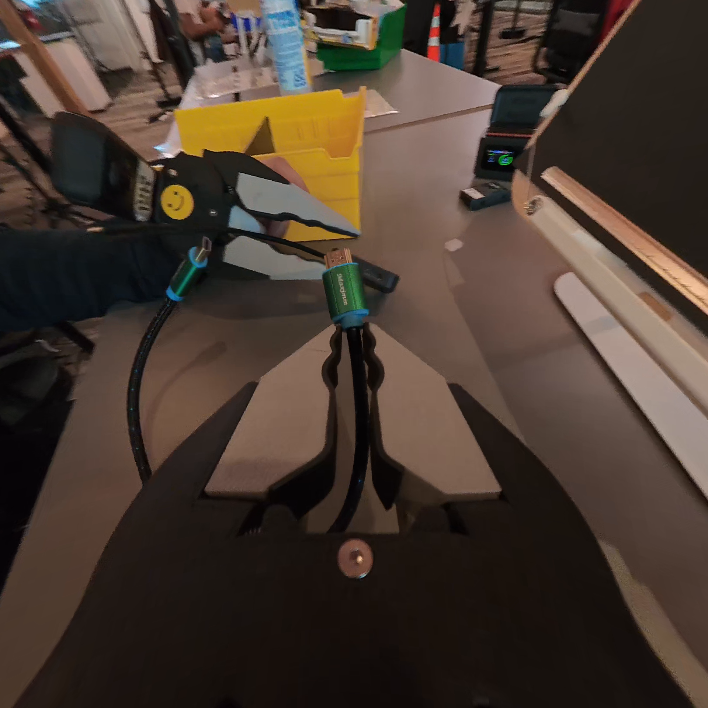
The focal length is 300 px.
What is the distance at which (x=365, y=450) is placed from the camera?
133 millimetres

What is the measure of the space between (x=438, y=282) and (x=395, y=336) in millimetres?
84

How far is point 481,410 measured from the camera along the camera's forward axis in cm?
8.6

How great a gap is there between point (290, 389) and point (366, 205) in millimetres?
391

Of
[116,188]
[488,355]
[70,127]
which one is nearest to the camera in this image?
[70,127]

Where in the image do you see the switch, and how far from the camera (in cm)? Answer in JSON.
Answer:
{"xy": [377, 276], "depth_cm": 27.9}

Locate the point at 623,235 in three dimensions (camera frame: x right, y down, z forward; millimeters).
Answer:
(148, -65, 163)

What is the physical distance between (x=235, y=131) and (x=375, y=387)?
0.513m

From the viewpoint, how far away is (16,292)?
0.303 m

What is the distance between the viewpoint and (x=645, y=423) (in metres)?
0.199

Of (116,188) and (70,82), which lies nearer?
(116,188)

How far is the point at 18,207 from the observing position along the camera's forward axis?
2.401m

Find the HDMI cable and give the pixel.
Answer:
(358, 402)

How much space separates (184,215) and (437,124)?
21.88 inches

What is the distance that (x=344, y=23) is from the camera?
785 mm

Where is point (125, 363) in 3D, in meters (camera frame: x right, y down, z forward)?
(-0.218, 0.009, 0.284)

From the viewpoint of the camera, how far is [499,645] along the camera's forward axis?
41mm

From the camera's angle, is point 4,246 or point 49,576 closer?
point 49,576

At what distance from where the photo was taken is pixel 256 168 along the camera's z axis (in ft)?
0.750
